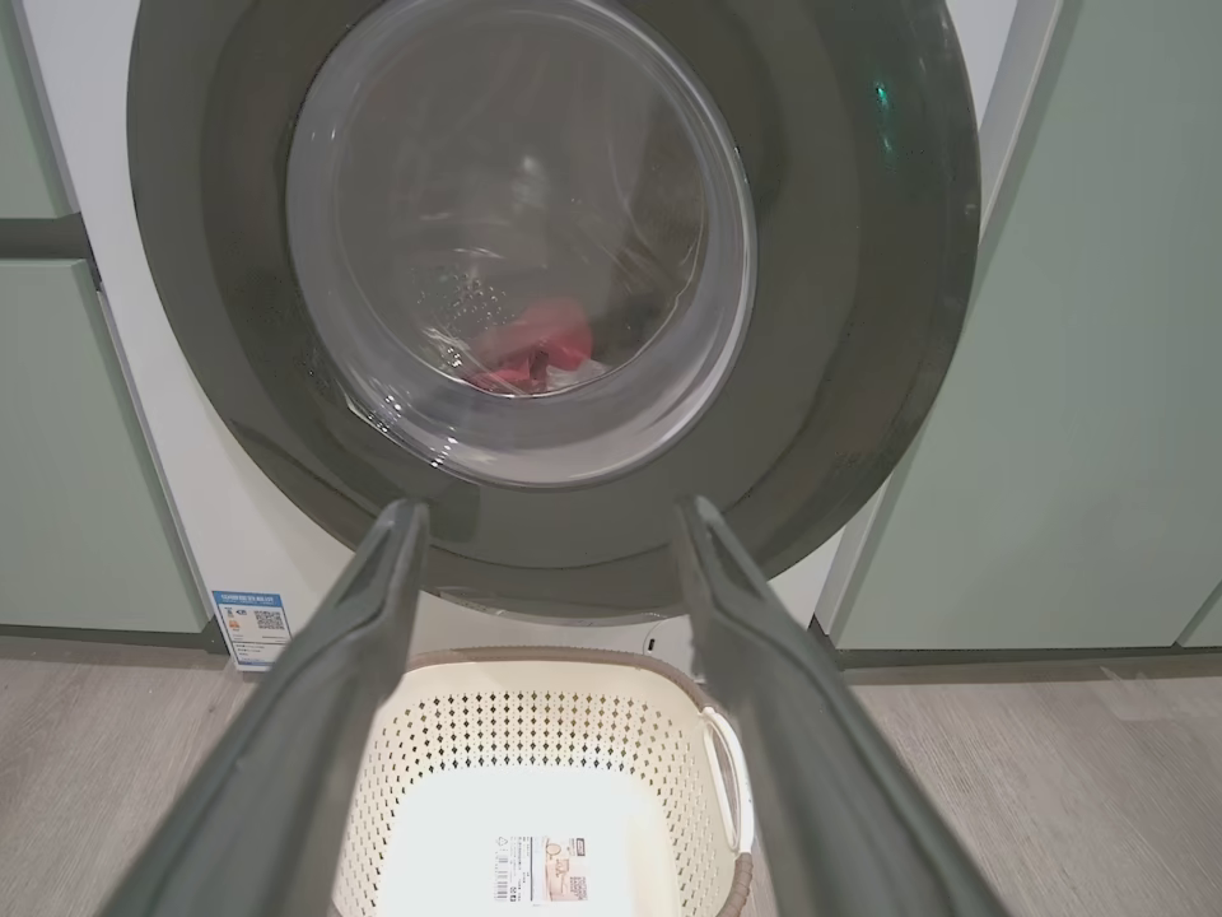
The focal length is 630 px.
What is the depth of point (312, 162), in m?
0.413
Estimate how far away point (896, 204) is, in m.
0.283
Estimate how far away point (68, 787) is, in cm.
60.0
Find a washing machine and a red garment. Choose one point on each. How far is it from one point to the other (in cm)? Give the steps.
Washing machine: pixel (533, 246), depth: about 46.5 cm
Red garment: pixel (545, 339), depth: about 50.8 cm
Offset across the image: about 6.2 cm
Depth offset = 50.8 - 46.5 = 4.3 cm
Total distance = sqrt(offset across the image^2 + depth offset^2) = sqrt(6.2^2 + 4.3^2) = 7.5 cm
